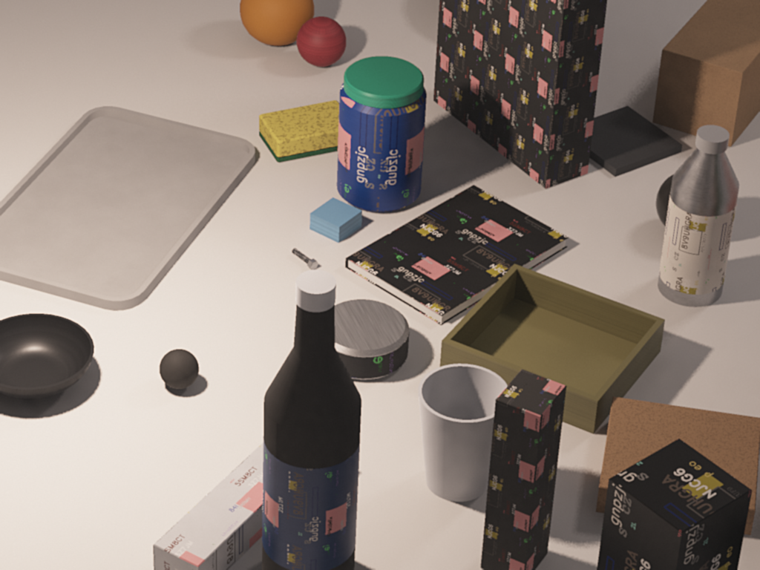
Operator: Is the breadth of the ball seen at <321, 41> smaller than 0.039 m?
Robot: Nope
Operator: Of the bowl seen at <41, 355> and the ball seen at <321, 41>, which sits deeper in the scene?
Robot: The ball lies farther out.
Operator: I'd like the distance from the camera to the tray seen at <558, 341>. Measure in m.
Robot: The depth is 2.10 m.
